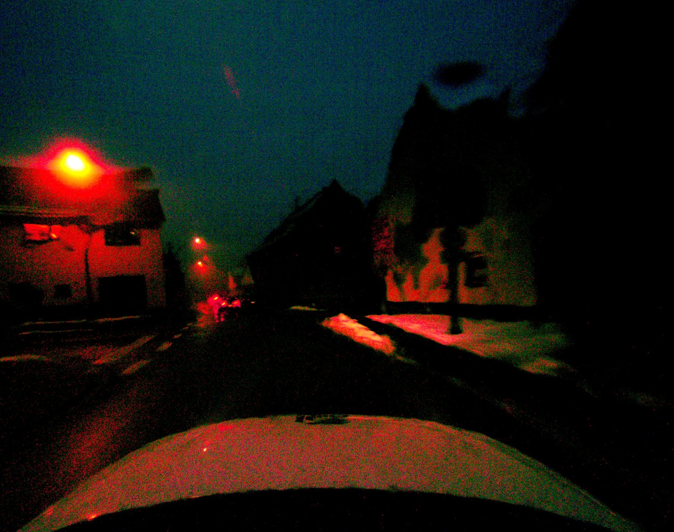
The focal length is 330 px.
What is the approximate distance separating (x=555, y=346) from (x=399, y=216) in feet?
34.7

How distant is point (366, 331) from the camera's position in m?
10.8

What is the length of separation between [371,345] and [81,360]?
24.4 ft

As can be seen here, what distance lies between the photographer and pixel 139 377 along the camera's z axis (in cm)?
588

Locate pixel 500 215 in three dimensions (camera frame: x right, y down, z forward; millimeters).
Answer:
(5752, -1739, 12057)

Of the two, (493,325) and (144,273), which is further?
(144,273)

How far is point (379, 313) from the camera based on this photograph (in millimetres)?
16933

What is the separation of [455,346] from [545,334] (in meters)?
2.44

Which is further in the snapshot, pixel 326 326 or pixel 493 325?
pixel 326 326

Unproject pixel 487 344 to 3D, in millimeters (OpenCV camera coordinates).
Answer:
(3592, 1861, 7935)

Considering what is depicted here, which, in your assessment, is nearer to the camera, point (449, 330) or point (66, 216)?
point (449, 330)

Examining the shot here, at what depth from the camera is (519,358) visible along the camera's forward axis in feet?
21.2

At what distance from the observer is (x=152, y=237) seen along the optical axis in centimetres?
2002

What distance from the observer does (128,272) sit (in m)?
19.1

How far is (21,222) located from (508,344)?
23.1 metres

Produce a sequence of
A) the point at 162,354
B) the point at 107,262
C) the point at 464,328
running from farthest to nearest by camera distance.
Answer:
1. the point at 107,262
2. the point at 464,328
3. the point at 162,354

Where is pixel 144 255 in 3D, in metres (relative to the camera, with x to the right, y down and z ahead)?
(-11.94, -0.68, 19.69)

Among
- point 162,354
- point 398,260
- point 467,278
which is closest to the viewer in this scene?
point 162,354

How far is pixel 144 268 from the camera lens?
19.6 meters

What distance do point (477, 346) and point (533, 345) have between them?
43.9 inches

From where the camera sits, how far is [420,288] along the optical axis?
15.5m

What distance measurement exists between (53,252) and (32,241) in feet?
3.48

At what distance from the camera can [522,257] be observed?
37.3 feet
